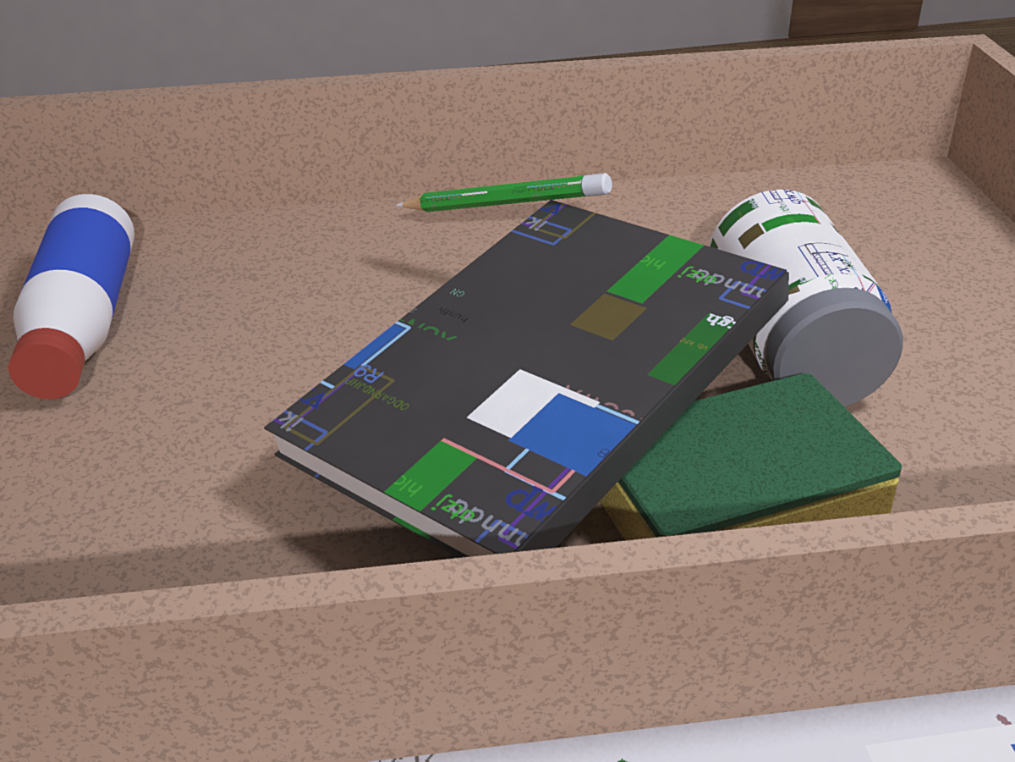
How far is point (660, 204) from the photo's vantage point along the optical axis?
2.187ft

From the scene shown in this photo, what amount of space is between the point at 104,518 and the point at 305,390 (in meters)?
0.11

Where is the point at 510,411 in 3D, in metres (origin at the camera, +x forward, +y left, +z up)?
(0.434, -0.001, -0.011)

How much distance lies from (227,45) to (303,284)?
7.685 feet

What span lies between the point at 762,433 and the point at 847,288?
80mm

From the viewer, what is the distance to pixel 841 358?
48.5 cm

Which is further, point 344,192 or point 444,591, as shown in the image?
point 344,192

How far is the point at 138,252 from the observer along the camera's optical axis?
2.074 feet

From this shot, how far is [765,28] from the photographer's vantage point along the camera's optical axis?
299.9 centimetres

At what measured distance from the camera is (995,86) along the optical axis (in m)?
0.65

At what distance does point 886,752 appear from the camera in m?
0.37

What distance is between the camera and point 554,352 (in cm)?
45.7

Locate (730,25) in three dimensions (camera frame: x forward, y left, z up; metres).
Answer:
(2.975, -0.582, 0.926)

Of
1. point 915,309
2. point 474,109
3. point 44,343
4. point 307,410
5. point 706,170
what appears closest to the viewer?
point 307,410

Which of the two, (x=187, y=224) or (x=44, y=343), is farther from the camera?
(x=187, y=224)

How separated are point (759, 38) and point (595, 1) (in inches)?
18.57

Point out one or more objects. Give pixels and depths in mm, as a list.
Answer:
- jar [824, 297]: 476 mm
- bottle [69, 295]: 524 mm

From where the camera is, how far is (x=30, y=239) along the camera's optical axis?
64.7 centimetres
